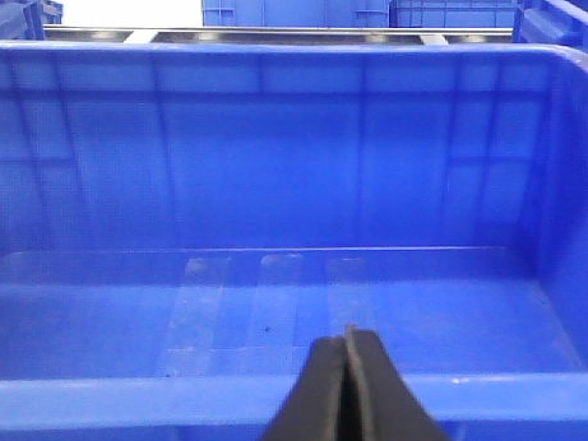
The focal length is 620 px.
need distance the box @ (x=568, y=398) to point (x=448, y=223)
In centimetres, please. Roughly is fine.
31
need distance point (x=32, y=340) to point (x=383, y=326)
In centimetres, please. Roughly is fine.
21
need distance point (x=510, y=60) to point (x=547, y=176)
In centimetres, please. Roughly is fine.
8
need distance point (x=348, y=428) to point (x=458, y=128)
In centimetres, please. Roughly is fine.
35
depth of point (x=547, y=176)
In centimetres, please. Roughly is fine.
41
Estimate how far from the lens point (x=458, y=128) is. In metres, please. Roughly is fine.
0.42
